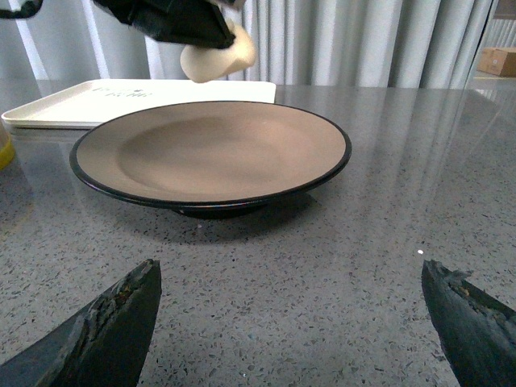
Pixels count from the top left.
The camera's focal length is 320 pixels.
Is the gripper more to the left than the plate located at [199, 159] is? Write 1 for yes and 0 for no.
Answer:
0
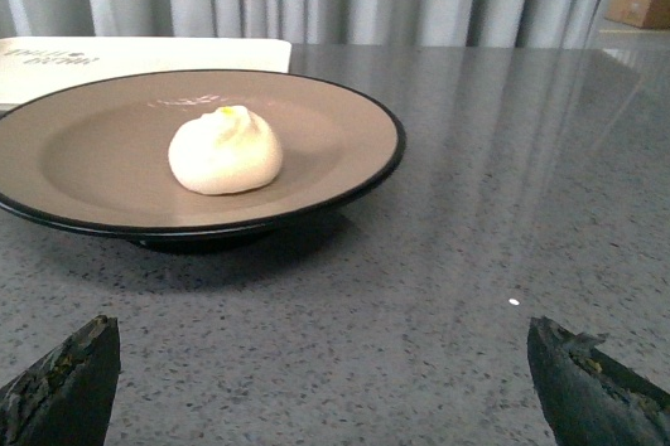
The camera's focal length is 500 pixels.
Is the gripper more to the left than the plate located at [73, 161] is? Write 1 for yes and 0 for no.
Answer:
0
